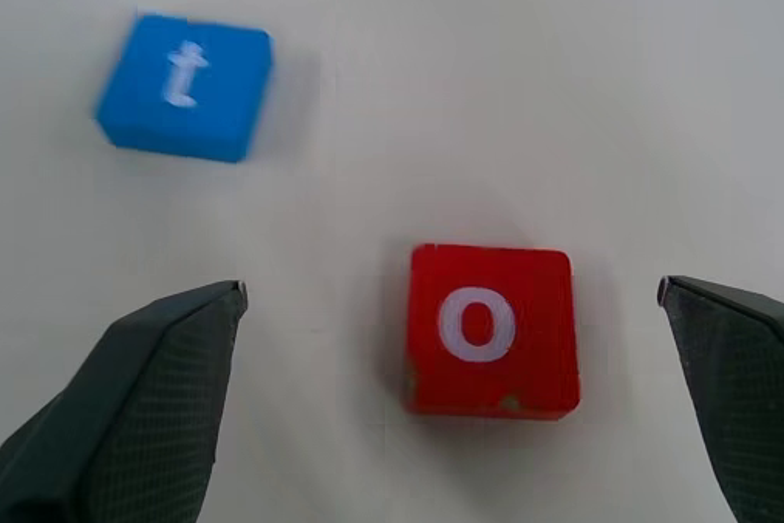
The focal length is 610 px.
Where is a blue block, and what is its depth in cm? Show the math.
Position in the image: (184, 88)
Edges: (111, 76), (261, 98)
Apparent span = sqrt((261 - 111)^2 + (98 - 76)^2) = 152 px
Actual span ≈ 3.4 cm
Depth = focal length * actual span / apparent span = 610 * 3.4 / 152 = 13.6 cm
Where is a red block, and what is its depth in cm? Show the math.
Position in the image: (490, 321)
Edges: (491, 415), (498, 249)
Apparent span = sqrt((498 - 491)^2 + (415 - 249)^2) = 166 px
Actual span ≈ 3.2 cm
Depth = focal length * actual span / apparent span = 610 * 3.2 / 166 = 11.8 cm
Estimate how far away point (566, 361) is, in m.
0.112
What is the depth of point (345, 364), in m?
0.123
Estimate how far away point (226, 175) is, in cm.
14.3
